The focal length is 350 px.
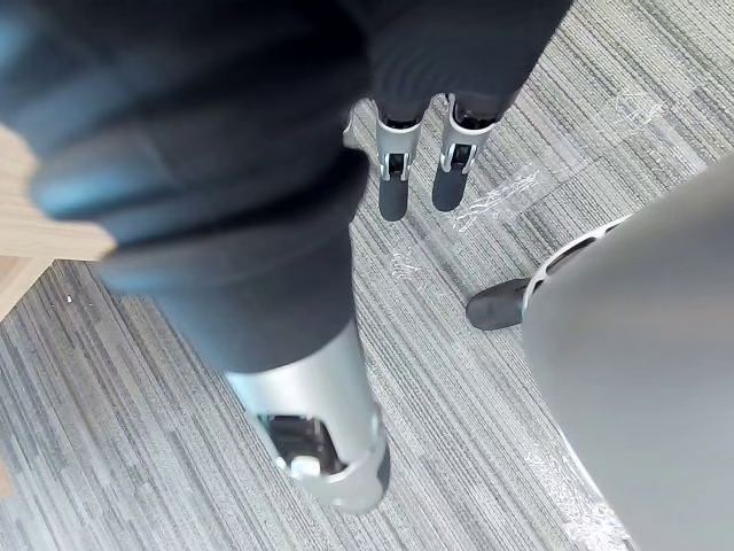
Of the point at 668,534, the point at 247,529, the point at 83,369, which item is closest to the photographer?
the point at 668,534

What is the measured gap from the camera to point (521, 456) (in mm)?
562

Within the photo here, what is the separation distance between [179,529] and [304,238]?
101.8cm

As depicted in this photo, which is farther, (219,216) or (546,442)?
(546,442)

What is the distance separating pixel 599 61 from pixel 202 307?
0.679 metres

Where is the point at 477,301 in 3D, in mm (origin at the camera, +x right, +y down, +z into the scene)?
(191, 20, 548)

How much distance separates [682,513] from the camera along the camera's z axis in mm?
85

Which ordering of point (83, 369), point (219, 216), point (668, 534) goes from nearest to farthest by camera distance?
point (219, 216) < point (668, 534) < point (83, 369)

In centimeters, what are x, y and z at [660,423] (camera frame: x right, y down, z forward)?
(7.6, 3.4, 8.7)

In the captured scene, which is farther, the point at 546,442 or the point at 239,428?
the point at 239,428

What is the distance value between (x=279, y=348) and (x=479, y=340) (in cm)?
54.8

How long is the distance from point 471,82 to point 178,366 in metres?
0.867

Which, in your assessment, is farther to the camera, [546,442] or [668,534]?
[546,442]

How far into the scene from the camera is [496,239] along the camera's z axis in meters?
0.564

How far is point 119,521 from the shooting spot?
872mm

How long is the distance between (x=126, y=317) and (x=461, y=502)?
0.833 m

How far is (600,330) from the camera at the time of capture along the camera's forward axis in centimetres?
10.0

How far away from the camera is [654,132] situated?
0.491 meters

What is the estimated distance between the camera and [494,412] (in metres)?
0.573

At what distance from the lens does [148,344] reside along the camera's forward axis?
0.821m

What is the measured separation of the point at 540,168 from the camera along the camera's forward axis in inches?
21.23

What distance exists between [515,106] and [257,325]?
0.620m

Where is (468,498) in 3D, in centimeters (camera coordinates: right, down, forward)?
(19.0, 35.7, 59.0)
